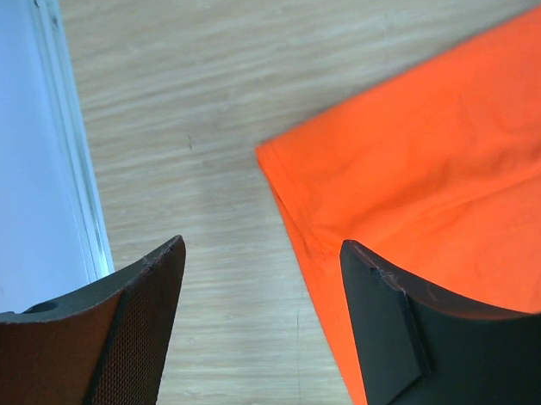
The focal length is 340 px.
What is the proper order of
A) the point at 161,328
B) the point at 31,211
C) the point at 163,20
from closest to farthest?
the point at 161,328
the point at 163,20
the point at 31,211

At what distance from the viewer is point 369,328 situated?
110 mm

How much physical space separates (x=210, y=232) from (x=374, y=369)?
22.6 centimetres

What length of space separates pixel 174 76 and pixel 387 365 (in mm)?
288

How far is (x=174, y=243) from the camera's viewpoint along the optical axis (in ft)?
0.45

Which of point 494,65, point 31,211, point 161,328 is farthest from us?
point 31,211

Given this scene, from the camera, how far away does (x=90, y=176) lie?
1.127 feet

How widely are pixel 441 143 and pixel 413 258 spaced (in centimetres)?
9.3

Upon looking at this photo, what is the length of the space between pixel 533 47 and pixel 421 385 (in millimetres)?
267

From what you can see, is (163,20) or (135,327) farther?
(163,20)

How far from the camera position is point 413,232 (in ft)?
0.88

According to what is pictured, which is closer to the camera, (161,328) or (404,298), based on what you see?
(404,298)

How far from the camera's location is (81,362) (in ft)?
0.21

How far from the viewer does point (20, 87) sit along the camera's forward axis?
0.33m

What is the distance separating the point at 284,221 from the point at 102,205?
18.6 centimetres

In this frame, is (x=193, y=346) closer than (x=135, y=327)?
No

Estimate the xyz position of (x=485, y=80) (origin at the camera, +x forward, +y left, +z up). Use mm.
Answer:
(244, -157, 89)

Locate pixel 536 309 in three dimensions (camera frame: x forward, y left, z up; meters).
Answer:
(0.253, -0.203, -0.081)

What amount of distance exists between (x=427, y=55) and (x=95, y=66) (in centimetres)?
29.4

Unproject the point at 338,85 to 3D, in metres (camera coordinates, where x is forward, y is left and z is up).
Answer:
(0.270, -0.054, 0.094)

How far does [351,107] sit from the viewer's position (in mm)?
268

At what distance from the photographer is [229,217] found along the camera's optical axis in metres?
0.31

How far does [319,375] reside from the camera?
303mm
